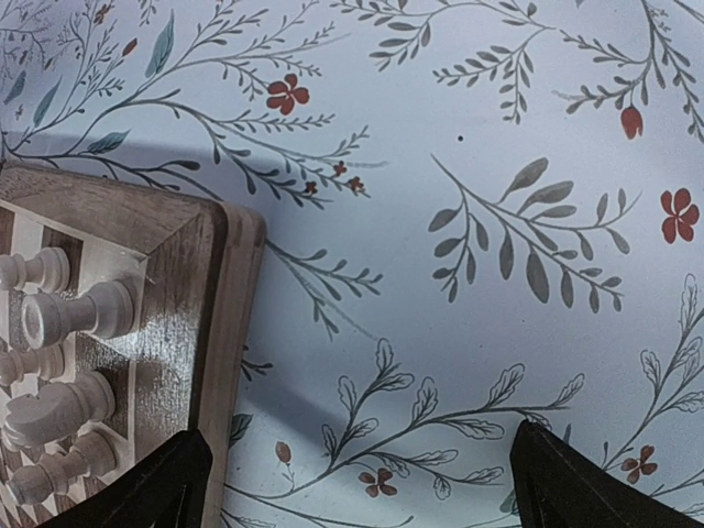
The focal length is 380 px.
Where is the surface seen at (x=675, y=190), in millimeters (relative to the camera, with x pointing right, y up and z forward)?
(96, 21, 81)

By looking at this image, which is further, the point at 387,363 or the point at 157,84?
the point at 157,84

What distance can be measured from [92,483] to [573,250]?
18.9cm

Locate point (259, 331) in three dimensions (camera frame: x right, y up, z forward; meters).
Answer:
(-0.030, -0.022, 0.113)

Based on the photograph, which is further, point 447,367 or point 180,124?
point 180,124

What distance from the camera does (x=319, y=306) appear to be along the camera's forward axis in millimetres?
108

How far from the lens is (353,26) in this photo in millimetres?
104

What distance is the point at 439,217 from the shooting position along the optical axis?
100mm

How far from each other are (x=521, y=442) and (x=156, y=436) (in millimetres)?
110

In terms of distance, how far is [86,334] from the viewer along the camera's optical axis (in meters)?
0.10

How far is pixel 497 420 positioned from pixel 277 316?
0.07 metres

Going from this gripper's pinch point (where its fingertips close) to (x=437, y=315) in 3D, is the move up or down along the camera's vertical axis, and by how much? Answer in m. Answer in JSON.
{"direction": "up", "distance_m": 0.038}

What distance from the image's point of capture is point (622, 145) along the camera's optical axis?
0.281 ft

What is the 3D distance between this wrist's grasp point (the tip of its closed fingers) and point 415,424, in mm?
19

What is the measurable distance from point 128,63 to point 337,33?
98mm

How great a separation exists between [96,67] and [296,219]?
137 mm

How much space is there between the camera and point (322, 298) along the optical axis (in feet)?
0.35

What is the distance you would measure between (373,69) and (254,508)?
0.515 feet

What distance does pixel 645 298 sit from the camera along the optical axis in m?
0.09

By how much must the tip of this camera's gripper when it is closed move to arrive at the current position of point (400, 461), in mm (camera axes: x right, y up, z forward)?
(13, -9, 10)

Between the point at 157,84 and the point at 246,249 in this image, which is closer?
the point at 246,249

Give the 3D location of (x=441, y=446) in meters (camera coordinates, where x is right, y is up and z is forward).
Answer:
(0.026, -0.055, 0.100)

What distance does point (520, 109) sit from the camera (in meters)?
0.09

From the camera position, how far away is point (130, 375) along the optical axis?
0.321 feet

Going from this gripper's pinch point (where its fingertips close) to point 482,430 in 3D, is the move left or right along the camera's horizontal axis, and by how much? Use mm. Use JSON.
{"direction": "right", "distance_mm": 36}
